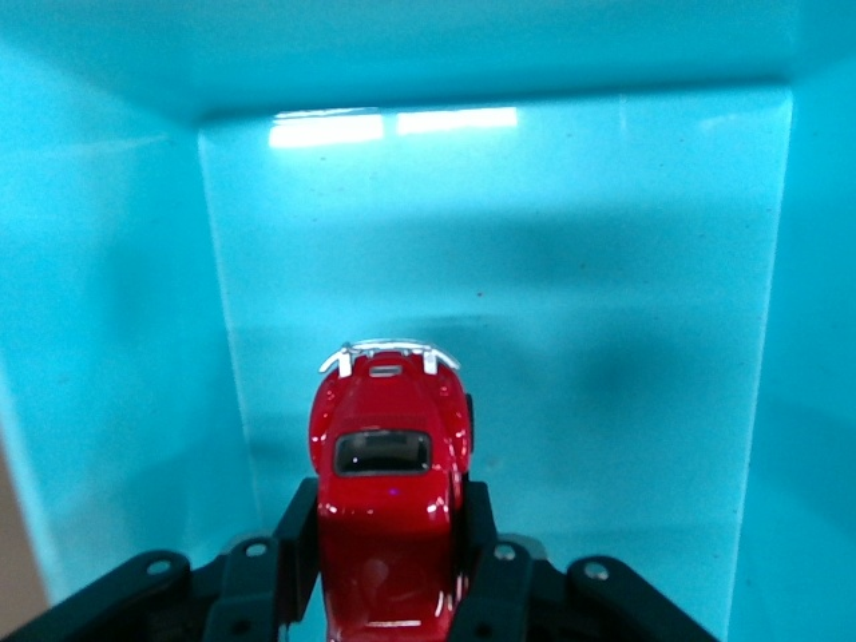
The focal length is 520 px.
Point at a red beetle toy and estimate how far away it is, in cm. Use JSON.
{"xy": [388, 495], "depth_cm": 12.5}
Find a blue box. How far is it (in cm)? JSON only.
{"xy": [107, 336], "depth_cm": 15.6}
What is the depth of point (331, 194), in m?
0.201
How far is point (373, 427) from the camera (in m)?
0.134
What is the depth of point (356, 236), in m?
0.205
